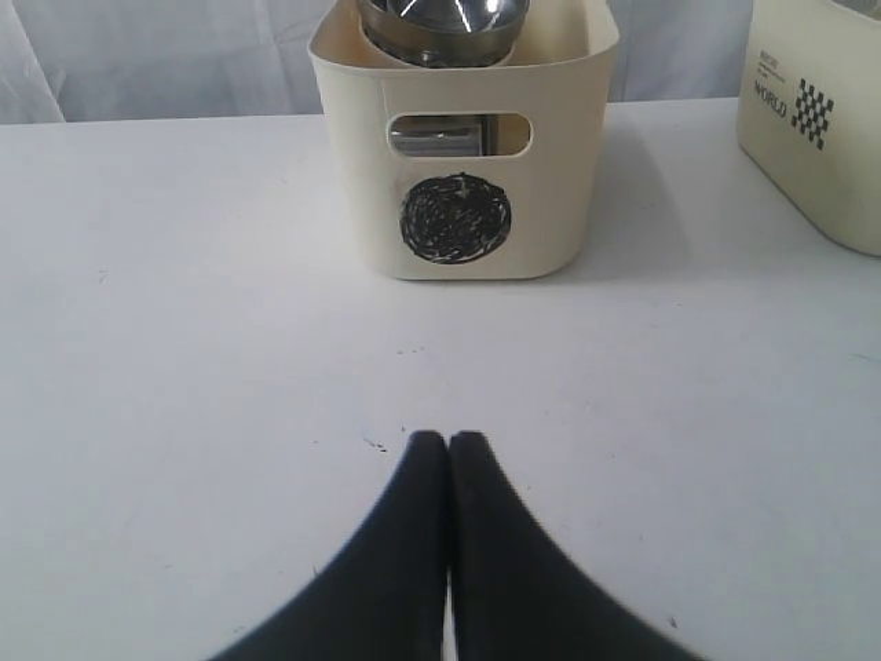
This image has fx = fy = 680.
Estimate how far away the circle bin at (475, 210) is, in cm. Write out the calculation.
True span ≈ 15.5 cm
Edge pixels: (332, 139), (599, 139)
Span in the image = 599 − 332 = 267 px
Distance from the camera = focal length × true span ÷ span in the image = 680 × 15.5 ÷ 267 = 39.5 cm
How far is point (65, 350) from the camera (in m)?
0.40
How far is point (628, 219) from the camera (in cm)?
50.4
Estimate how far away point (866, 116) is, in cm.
40.1
